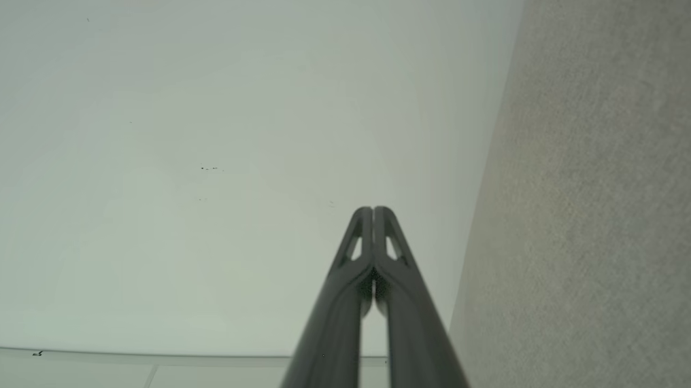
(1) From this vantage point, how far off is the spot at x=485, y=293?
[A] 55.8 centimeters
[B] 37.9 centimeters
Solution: B
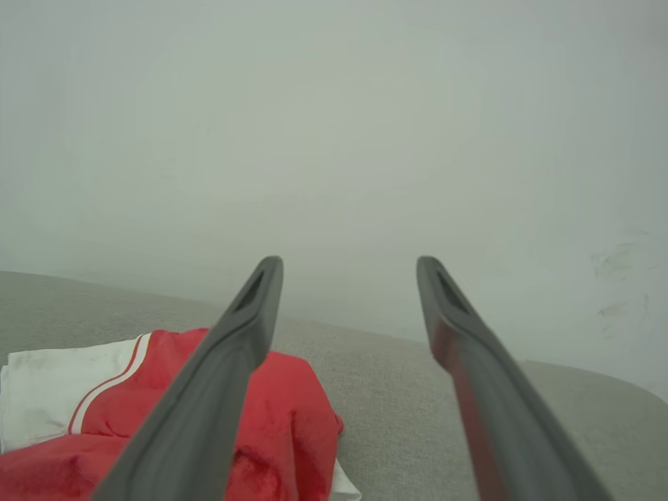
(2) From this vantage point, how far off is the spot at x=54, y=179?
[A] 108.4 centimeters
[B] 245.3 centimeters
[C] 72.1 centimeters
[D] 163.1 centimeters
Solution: C
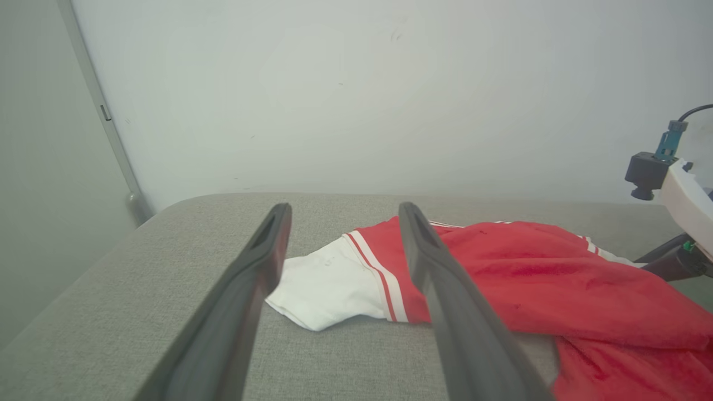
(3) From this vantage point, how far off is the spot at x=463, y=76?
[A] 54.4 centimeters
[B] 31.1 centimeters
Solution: A
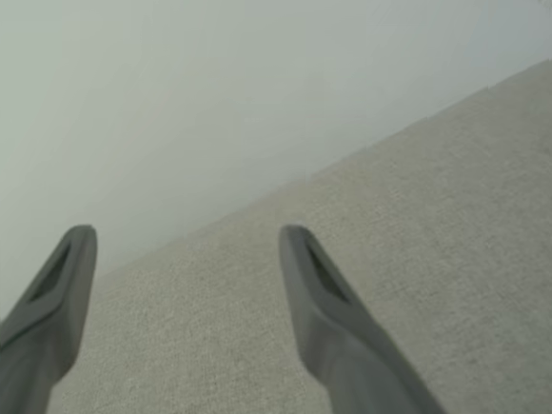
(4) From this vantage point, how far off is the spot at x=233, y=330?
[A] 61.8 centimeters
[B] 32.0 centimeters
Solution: B
